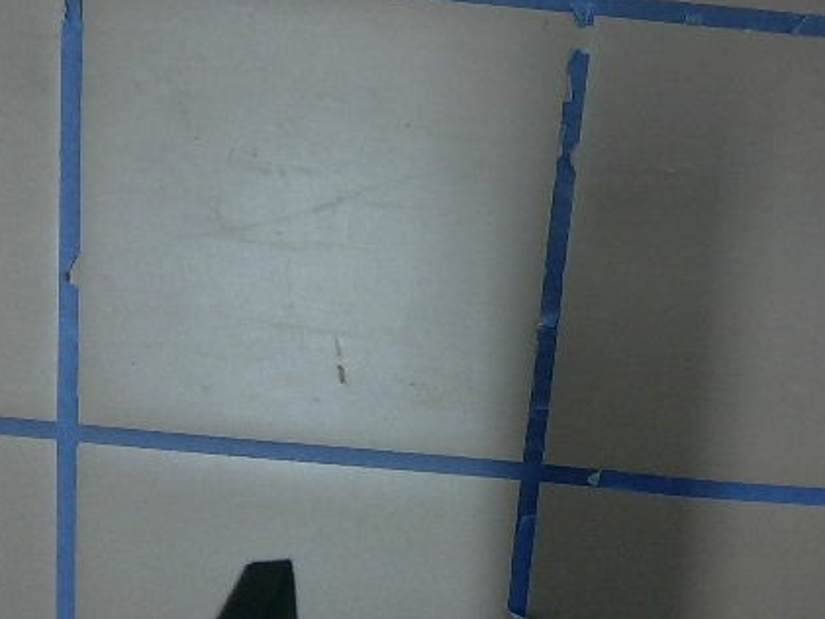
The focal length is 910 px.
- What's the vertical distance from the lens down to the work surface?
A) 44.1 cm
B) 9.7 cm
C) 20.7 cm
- A
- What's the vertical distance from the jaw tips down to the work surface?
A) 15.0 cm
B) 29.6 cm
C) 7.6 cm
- B
